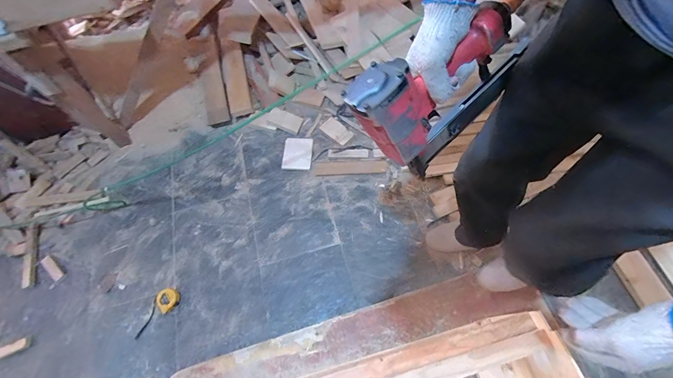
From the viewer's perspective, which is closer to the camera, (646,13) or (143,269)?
(646,13)

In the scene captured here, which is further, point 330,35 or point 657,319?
point 330,35

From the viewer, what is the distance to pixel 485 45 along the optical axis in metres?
0.431

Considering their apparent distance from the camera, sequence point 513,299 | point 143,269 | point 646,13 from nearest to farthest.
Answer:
1. point 646,13
2. point 513,299
3. point 143,269

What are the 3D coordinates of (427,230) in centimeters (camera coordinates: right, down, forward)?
(32.9, 15.0, 107.5)

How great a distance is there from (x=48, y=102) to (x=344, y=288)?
51.09 inches

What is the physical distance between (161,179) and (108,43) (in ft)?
2.237

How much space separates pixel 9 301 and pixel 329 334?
44.12 inches

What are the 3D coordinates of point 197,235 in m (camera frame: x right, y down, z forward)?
(-0.518, 0.173, 1.110)

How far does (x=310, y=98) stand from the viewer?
1.367 metres

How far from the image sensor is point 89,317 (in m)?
0.992

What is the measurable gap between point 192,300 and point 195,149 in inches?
24.63

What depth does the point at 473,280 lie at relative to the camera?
0.988m

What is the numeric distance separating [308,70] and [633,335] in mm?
1378

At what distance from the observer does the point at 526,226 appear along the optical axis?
47.0 centimetres

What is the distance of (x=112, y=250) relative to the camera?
1084mm

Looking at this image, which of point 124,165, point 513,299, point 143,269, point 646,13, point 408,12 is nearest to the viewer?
point 646,13

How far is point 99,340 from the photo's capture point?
962 millimetres

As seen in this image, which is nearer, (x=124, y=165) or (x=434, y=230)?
(x=434, y=230)

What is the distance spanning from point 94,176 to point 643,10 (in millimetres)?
1618

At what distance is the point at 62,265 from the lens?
1.075 m

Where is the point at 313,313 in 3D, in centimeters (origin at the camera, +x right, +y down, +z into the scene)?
(-7.6, 40.8, 97.2)

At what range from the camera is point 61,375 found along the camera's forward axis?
0.916m
